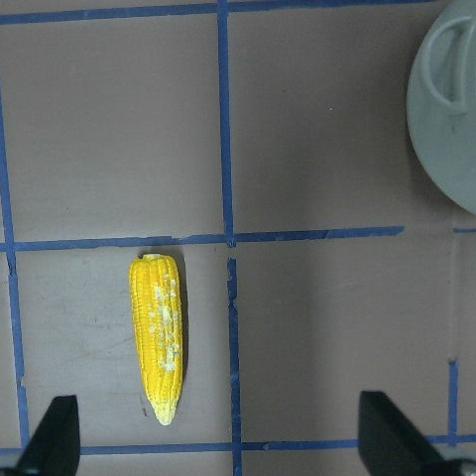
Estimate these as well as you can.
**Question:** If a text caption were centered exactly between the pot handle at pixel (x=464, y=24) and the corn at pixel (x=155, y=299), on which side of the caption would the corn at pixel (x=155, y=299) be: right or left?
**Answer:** Left.

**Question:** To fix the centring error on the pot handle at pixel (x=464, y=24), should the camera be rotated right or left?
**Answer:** Right.

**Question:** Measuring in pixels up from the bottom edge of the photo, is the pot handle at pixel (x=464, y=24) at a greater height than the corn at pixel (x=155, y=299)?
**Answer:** Yes.

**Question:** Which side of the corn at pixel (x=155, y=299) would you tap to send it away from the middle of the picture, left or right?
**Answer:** Right.

